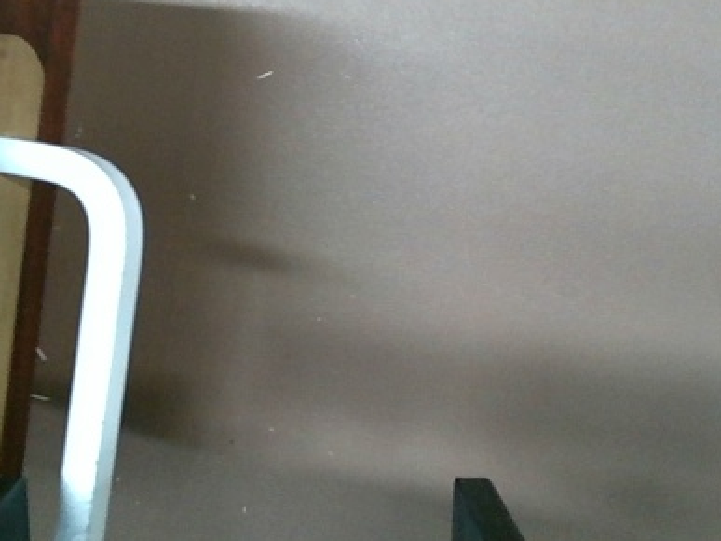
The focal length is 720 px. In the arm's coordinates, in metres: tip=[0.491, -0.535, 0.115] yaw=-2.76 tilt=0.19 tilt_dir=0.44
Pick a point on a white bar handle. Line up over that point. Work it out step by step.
White bar handle: pixel (107, 198)
Spot straight below the gripper: (323, 355)
Offset right in the image: about -0.021 m
Offset up in the image: about 0.070 m
Image right, in the arm's axes = (cos(yaw), sin(yaw)) = (cos(-2.76), sin(-2.76)) = (-0.928, -0.372)
Image up, in the arm's axes = (-sin(yaw), cos(yaw)) = (0.372, -0.928)
Move = offset right * image right + offset up * image up = -0.021 * (-0.928, -0.372) + 0.070 * (0.372, -0.928) = (0.046, -0.057) m
New position = tip + move = (0.491, -0.535) + (0.046, -0.057) = (0.537, -0.592) m
Length of the move = sqrt(0.046^2 + (-0.057)^2) = 0.073 m
Lined up already (within 0.02 m)? 0.073 >= 0.02, so no
